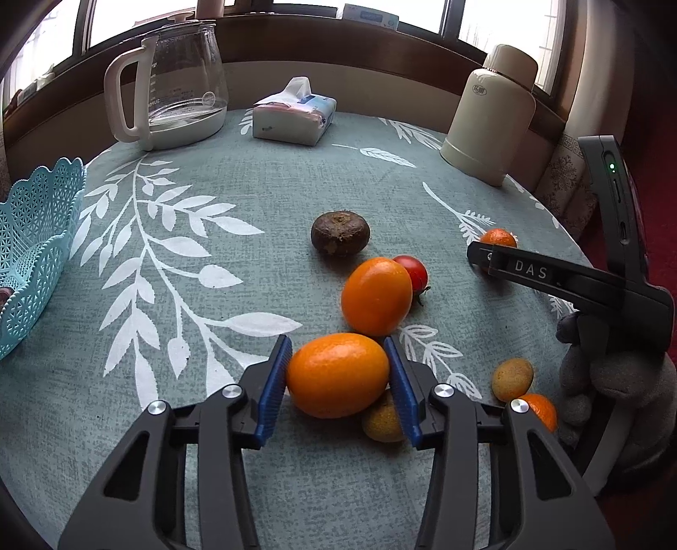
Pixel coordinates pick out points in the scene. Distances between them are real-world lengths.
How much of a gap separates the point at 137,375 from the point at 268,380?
84 millimetres

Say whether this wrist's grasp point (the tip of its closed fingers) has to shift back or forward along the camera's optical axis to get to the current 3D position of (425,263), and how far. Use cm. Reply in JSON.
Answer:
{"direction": "forward", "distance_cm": 6.0}

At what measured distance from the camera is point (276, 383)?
0.088 metres

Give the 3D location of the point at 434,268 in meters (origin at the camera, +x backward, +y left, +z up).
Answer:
(-0.189, -0.075, 0.007)

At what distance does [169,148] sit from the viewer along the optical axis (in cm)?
27.9

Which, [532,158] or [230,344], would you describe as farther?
[532,158]

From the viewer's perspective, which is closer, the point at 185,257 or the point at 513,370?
the point at 513,370

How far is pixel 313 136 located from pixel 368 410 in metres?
0.308

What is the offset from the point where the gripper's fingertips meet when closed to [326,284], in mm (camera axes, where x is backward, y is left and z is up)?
(-32, 6, 30)

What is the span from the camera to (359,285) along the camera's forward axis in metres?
0.129

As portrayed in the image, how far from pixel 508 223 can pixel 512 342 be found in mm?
183

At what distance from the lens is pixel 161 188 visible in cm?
20.1

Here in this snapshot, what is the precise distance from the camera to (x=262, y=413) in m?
0.069

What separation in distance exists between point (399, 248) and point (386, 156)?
0.178 metres

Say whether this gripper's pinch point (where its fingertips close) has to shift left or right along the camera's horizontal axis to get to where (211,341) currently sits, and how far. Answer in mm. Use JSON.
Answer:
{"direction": "left", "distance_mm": 65}

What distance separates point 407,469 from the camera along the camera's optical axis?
0.095m

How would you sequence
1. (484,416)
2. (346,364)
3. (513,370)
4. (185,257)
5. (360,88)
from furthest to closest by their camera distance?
(360,88) → (185,257) → (513,370) → (346,364) → (484,416)

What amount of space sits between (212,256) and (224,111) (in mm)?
296

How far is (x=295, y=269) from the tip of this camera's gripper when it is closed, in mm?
60

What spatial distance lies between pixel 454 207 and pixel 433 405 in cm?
23.7

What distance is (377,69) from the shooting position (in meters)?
0.436

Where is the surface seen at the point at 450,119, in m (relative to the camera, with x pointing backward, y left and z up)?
(-0.544, -0.301, 0.414)

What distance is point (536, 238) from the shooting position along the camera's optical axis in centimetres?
26.4

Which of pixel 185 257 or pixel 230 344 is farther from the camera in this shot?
pixel 185 257

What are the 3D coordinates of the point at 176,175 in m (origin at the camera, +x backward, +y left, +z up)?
(-0.217, 0.165, 0.105)

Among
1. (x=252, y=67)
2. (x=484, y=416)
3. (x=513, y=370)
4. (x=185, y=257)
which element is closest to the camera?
(x=484, y=416)

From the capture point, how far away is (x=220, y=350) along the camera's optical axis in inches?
4.78
